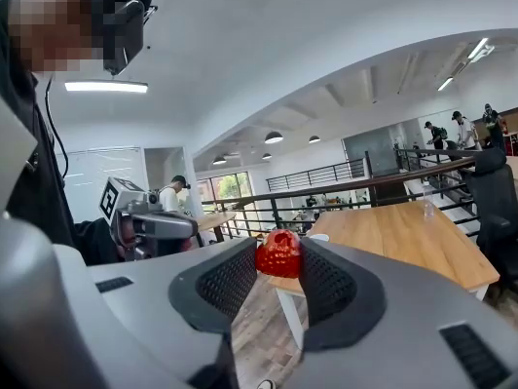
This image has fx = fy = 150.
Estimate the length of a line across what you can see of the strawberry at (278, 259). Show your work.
True span: about 2.8 cm
Opposite edges: (278, 229), (278, 277)
Apparent span = 277 - 229 = 48 px
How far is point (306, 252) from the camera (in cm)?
7.0
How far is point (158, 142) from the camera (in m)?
2.256
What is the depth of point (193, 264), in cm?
4.5
